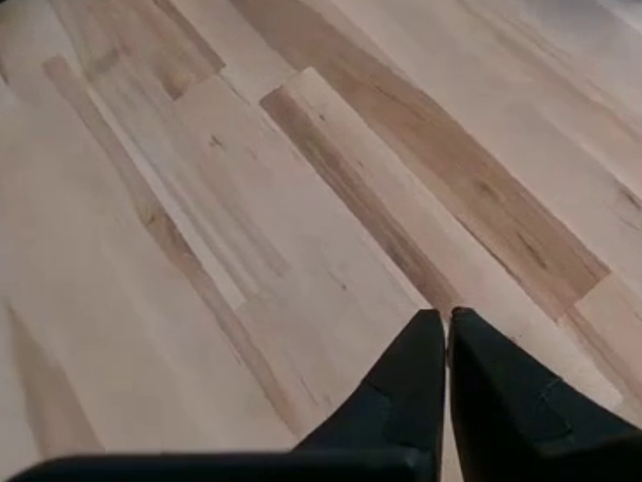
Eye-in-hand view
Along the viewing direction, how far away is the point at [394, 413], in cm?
6.4 cm
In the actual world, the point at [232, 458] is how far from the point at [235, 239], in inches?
12.1 in
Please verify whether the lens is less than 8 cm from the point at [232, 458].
yes
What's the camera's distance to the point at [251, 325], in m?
0.318 m
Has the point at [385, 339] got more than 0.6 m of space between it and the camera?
no
